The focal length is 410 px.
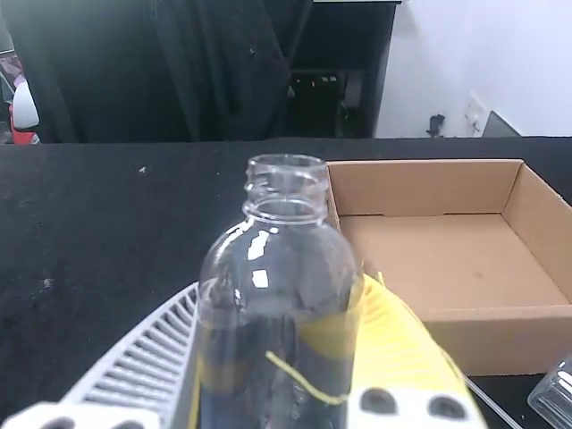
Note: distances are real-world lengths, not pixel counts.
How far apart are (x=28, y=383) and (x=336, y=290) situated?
0.311 meters

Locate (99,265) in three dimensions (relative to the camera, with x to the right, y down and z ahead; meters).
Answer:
(-0.174, 0.056, 0.403)

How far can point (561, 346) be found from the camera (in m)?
0.275

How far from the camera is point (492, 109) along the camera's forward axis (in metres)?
1.420

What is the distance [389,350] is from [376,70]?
1702mm

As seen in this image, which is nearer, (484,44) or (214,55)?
(214,55)

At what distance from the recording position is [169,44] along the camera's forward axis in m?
0.624

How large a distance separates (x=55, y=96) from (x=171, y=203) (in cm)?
41.0

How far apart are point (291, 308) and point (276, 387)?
1.8cm

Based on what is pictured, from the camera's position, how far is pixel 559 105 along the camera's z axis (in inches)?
42.84

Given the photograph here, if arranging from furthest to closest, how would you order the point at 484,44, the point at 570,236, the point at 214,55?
the point at 484,44 → the point at 214,55 → the point at 570,236

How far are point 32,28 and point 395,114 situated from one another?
58.02 inches

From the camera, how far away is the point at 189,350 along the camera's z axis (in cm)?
9.4

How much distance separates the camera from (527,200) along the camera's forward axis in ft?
1.329

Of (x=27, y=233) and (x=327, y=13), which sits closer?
(x=27, y=233)

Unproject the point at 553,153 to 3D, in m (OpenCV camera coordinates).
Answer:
(0.386, -0.078, 0.565)

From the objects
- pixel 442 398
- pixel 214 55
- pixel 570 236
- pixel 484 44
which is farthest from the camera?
pixel 484 44

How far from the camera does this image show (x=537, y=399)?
26.0 cm

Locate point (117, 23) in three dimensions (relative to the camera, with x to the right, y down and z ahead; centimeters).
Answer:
(-25.3, -29.6, 65.1)

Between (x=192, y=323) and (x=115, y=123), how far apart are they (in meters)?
0.743

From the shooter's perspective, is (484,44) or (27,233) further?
(484,44)

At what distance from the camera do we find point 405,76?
1707 mm

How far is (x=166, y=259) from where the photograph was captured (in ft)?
1.340
